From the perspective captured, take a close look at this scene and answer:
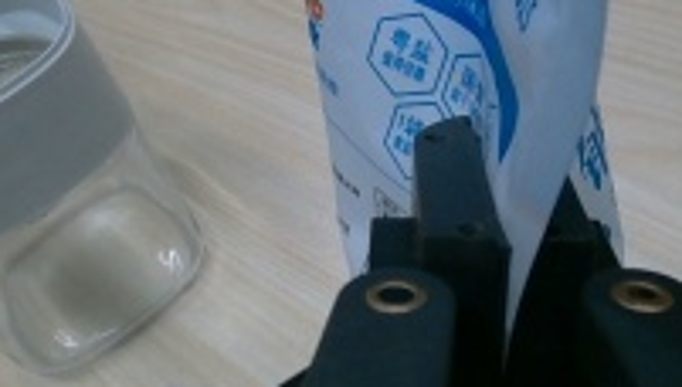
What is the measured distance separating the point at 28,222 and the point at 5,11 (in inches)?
3.01

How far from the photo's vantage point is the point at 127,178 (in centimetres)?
23.4

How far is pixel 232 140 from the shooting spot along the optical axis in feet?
1.015

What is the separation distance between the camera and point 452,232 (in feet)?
0.264

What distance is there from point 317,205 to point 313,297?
0.039 meters

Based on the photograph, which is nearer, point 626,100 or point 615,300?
point 615,300

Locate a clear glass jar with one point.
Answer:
(15,178)

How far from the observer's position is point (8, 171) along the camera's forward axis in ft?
0.633

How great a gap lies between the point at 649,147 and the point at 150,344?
0.610 feet

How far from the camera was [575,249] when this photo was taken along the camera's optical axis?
0.078 meters

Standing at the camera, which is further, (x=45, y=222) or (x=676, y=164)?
(x=676, y=164)

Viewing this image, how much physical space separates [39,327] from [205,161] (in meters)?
0.086

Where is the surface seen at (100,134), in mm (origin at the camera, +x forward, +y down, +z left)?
(210, -17, 66)

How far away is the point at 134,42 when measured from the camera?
371 millimetres

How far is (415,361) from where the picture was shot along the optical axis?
6.5 cm

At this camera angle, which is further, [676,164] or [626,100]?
[626,100]

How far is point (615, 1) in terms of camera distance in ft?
1.031

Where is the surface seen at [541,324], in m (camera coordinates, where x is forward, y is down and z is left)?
(0.080, 0.014, -0.022)
